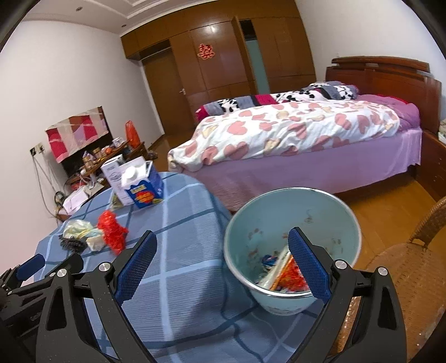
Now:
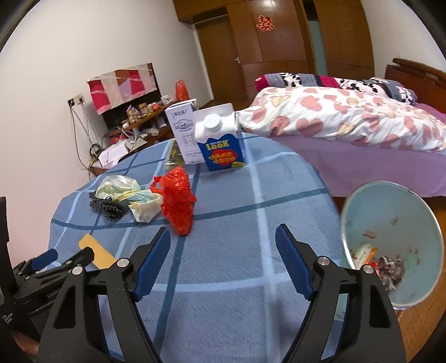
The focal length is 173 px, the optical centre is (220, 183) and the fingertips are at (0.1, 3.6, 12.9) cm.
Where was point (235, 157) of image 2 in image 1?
[153, 196]
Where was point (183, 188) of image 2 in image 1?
[110, 223]
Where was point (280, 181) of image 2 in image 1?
[181, 209]
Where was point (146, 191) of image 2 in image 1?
[96, 229]
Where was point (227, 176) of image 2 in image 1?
[149, 210]
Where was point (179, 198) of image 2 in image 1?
[110, 230]
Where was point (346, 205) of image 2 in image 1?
[232, 218]
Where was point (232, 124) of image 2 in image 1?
[144, 172]
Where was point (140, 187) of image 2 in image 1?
[93, 227]
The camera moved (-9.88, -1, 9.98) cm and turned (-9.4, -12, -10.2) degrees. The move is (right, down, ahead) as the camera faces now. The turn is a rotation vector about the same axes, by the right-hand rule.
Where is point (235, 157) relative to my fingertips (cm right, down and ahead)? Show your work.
In image 1: (153, 196)
Lens distortion: too large to triangulate
Depth ≈ 30.3 cm
Right of the camera = (x - centre x) * depth / focal length = (235 - 220) * 30.3 / 173 = 2.6 cm
Down from the camera = (y - centre y) * depth / focal length = (157 - 183) * 30.3 / 173 = -4.6 cm
From the fingertips = (right, down, depth) - fingertips = (2.6, -4.6, 30.3) - (0.1, 3.6, 12.9) = (2.5, -8.2, 17.4) cm
Would closing now pinch that exact spot? no
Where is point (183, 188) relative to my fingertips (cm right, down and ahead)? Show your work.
In image 1: (110, 223)
Lens distortion: too large to triangulate
Depth ≈ 19.4 cm
Right of the camera = (x - centre x) * depth / focal length = (183 - 220) * 19.4 / 173 = -4.1 cm
Down from the camera = (y - centre y) * depth / focal length = (188 - 183) * 19.4 / 173 = 0.6 cm
From the fingertips = (right, down, depth) - fingertips = (-4.1, 0.6, 19.4) - (0.1, 3.6, 12.9) = (-4.2, -3.0, 6.5) cm
Would closing now pinch that exact spot? no
